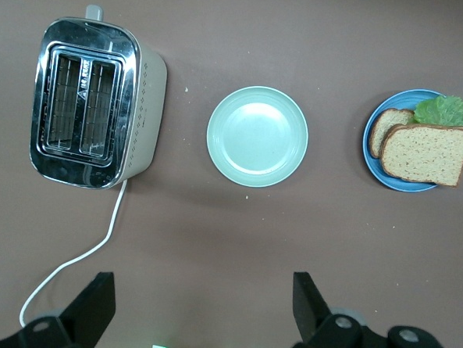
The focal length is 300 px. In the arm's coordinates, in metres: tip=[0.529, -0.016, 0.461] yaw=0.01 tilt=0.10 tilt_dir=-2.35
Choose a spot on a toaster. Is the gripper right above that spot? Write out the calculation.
Toaster: pixel (101, 81)
Going straight down, the gripper lands at: (236, 157)
Gap right in the picture ≈ -0.208 m
Gap up in the picture ≈ 0.142 m
Picture right, in the arm's axes = (cos(yaw), sin(yaw)) = (cos(0.01), sin(0.01)) = (1.000, 0.010)
Picture up, in the arm's axes = (-sin(yaw), cos(yaw)) = (-0.010, 1.000)
Move = gap right × picture right + gap up × picture up = -0.208 × (1.000, 0.010) + 0.142 × (-0.010, 1.000) = (-0.209, 0.140) m
Target = tip + move = (0.529, -0.016) + (-0.209, 0.140) = (0.320, 0.124) m
Distance to move = √((-0.209)² + 0.140²) = 0.252 m
Lined up (within 0.02 m)? 0.252 ≥ 0.02, so no
